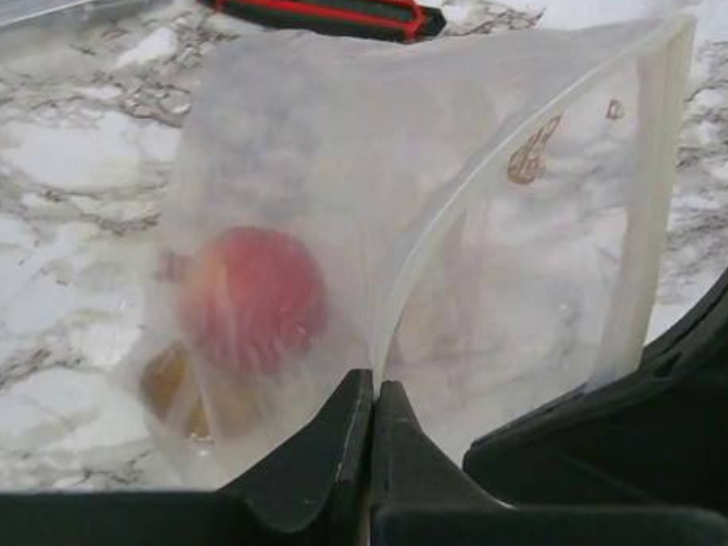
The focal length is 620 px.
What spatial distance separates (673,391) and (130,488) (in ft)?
1.04

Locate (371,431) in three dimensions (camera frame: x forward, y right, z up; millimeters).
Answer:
(107, 1, -28)

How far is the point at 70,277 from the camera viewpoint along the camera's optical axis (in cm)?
38.0

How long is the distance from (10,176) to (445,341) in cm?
28.4

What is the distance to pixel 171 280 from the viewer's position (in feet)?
1.24

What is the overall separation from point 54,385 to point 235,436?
0.11 metres

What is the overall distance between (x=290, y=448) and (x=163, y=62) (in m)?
0.37

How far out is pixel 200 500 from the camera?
0.04 metres

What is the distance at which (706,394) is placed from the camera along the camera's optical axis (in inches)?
5.62

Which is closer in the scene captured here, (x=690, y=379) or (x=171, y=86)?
(x=690, y=379)

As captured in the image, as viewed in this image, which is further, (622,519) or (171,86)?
(171,86)

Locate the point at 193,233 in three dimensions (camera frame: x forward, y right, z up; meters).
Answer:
(0.376, -0.101, 0.023)

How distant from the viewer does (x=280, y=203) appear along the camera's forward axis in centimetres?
36.2

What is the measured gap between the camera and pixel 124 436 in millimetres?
367

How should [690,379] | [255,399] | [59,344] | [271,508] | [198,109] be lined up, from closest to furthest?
[271,508]
[690,379]
[255,399]
[59,344]
[198,109]

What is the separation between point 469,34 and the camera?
16.85 inches

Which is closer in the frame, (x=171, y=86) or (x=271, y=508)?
(x=271, y=508)

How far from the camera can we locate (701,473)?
0.15 meters

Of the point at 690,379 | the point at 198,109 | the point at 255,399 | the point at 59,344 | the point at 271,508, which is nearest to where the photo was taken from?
the point at 271,508

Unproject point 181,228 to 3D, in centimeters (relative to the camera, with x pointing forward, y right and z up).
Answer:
(38.2, -11.0, 2.6)

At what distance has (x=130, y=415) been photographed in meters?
0.37

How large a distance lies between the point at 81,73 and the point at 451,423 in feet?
1.04

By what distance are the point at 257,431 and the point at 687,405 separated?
0.821 ft
